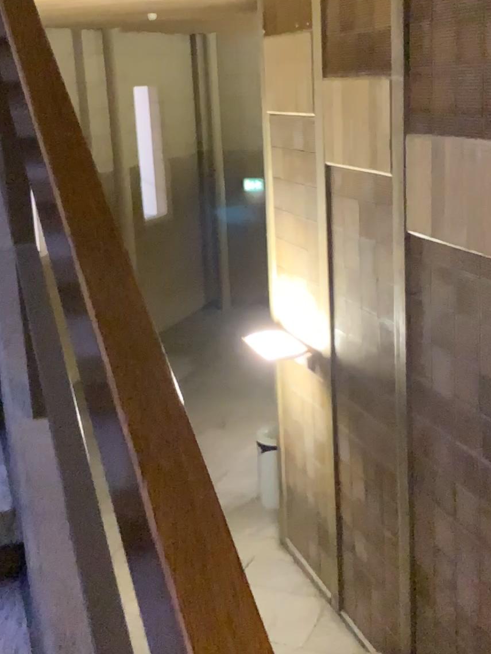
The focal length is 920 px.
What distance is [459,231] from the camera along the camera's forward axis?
4826 millimetres

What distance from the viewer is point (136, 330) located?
703 mm

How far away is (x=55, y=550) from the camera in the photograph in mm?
1335

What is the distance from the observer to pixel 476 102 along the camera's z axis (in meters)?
4.53

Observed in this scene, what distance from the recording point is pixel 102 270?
76 cm

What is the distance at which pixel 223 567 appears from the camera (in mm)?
528

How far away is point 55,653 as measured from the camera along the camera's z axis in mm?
1339

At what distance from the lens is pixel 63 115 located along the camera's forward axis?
3.17 feet

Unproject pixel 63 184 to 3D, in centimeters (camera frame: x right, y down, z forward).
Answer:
(-17, -13, 86)

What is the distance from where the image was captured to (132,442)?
2.07ft

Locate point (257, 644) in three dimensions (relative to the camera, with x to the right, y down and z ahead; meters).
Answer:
(0.01, 0.17, 0.50)

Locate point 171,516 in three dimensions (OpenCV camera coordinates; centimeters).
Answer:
(-4, 11, 56)
